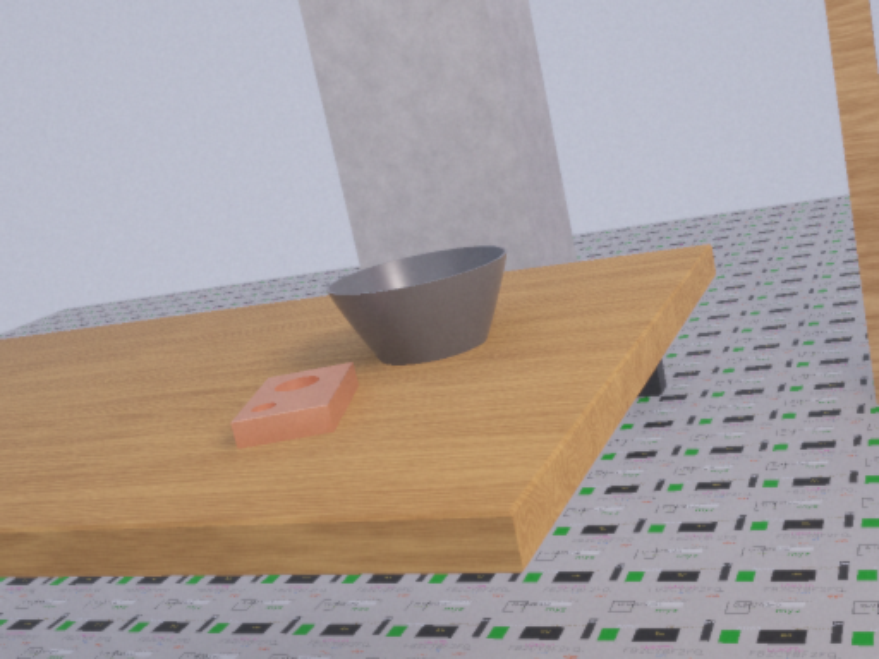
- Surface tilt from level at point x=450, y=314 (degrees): 66
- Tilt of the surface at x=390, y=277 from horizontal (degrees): 69
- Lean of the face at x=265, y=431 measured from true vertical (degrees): 0
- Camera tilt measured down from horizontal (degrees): 12
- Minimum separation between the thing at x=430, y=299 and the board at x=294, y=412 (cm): 3.1
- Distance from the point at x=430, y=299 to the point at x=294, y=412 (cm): 13.4
